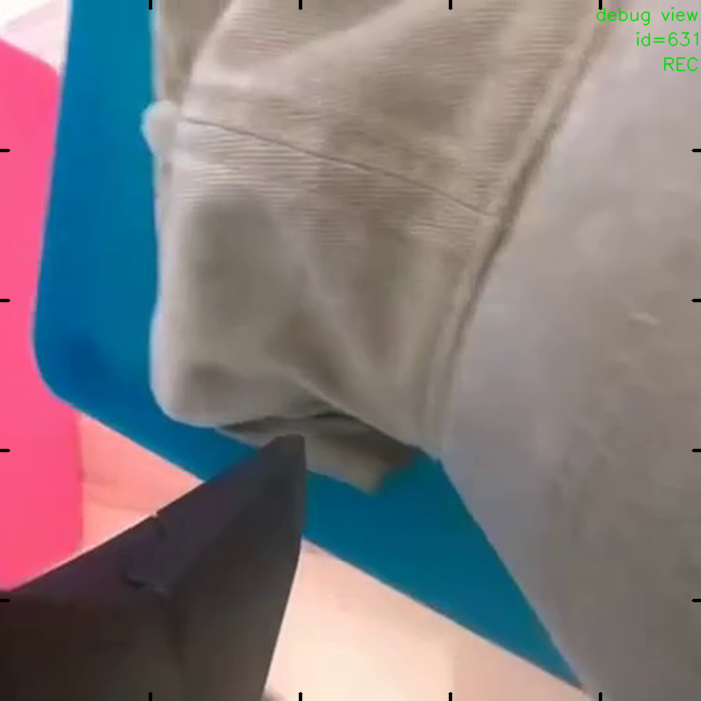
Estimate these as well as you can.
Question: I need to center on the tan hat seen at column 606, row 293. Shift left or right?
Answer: right

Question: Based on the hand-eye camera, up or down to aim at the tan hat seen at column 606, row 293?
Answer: up

